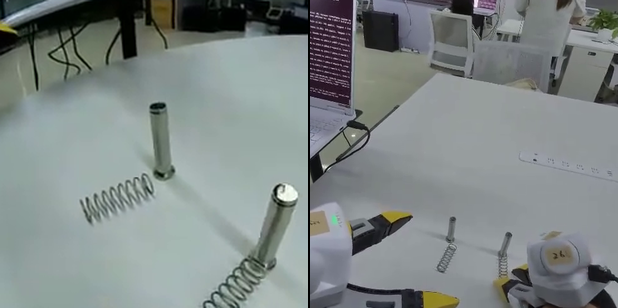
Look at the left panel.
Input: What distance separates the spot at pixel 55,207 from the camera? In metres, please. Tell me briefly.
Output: The depth of the spot at pixel 55,207 is 0.192 metres.
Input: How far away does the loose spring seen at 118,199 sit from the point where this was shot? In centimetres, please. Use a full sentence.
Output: The camera sees the loose spring seen at 118,199 at a depth of 19.0 centimetres.
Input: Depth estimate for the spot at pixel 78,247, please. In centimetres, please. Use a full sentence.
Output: In camera coordinates, the spot at pixel 78,247 has a depth of 16.0 centimetres.
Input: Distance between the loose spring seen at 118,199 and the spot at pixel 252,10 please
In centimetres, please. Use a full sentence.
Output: The vector from the loose spring seen at 118,199 to the spot at pixel 252,10 has a length of 585.5 centimetres.
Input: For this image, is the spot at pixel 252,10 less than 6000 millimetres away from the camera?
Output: yep
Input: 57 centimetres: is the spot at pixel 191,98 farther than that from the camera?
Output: nope
